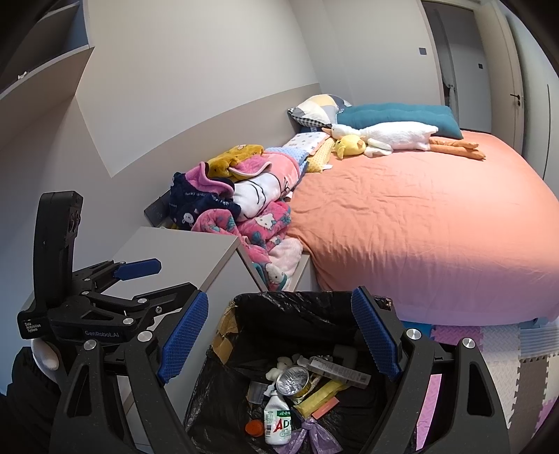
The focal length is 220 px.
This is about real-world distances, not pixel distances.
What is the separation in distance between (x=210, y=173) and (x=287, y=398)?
0.789 meters

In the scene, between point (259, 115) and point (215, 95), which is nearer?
point (215, 95)

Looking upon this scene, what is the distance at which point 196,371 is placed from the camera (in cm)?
33.6

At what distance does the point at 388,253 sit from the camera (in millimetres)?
661

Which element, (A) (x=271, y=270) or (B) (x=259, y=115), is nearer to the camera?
(A) (x=271, y=270)

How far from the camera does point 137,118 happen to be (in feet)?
1.920

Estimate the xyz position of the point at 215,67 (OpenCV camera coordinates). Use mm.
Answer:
(-351, -909, 861)

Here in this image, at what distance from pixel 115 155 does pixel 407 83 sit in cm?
282.6

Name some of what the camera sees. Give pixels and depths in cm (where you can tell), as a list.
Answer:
- cabinet (182,254): 44.4 cm
- cap (254,428)
- bin (280,307): 40.7 cm

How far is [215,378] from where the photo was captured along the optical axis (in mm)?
325

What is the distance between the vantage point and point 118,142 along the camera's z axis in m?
0.541

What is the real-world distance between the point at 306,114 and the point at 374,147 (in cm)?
66.8

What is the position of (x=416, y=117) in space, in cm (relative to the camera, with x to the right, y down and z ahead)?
(101.7, -87.5, 117.7)

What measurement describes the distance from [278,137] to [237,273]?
4.293 feet

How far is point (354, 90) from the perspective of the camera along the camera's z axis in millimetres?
2059

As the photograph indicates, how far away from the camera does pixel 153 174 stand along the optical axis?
2.282 ft

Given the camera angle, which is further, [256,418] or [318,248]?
[318,248]

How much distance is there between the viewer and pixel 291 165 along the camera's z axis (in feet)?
3.333
